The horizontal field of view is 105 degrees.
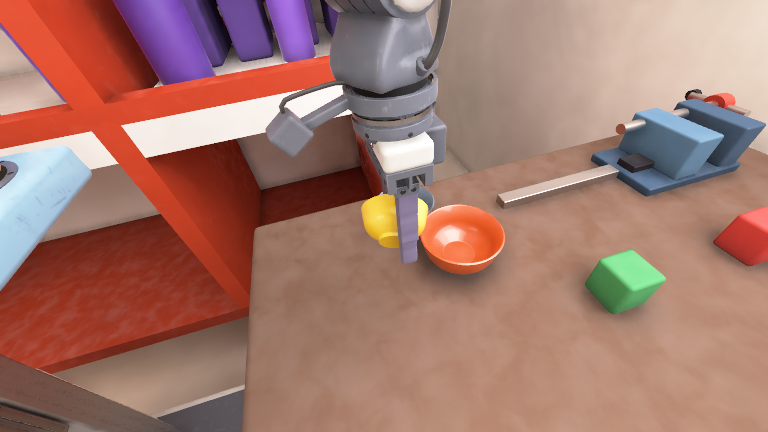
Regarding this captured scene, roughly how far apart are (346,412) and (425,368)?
0.332 ft

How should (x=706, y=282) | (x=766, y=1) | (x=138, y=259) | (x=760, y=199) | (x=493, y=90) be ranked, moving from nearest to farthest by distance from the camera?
1. (x=706, y=282)
2. (x=760, y=199)
3. (x=766, y=1)
4. (x=138, y=259)
5. (x=493, y=90)

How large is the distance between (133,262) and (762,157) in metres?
1.857

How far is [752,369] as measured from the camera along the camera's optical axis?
322mm

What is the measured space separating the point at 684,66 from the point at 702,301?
645 millimetres

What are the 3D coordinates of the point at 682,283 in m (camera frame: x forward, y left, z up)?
(0.401, -0.403, -0.091)

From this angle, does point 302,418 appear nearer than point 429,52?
No

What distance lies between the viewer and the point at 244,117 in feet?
1.968

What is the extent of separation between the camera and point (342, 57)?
193mm

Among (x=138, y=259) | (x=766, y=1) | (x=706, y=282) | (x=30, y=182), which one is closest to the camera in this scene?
(x=30, y=182)

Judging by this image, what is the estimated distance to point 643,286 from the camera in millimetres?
341

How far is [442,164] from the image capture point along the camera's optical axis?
2042mm

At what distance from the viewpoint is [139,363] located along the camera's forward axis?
4.006 ft

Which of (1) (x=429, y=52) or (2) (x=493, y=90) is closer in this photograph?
(1) (x=429, y=52)

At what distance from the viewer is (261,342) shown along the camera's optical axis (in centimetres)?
39.7

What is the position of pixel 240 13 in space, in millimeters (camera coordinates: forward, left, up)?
(715, 346, 488)

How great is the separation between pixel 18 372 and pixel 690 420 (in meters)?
0.885

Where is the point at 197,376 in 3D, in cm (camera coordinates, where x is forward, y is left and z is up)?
(116.1, 72.9, -62.8)

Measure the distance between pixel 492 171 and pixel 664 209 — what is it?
286 millimetres

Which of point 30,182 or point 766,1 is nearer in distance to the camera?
point 30,182

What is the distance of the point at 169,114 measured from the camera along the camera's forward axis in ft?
1.837

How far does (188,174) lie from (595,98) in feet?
4.006

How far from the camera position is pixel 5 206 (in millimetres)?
284
